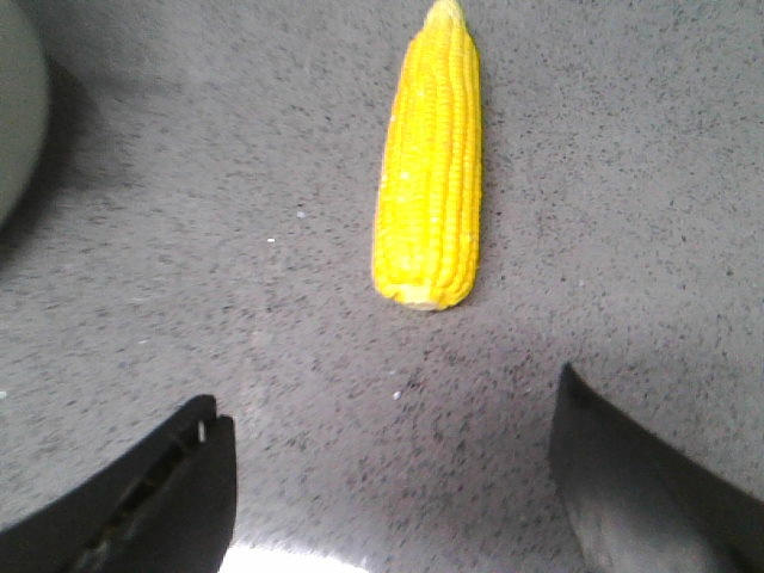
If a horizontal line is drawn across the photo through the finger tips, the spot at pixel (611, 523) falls below it.
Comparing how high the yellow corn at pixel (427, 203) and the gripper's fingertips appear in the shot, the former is higher.
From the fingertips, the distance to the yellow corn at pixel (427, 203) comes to 17 centimeters.
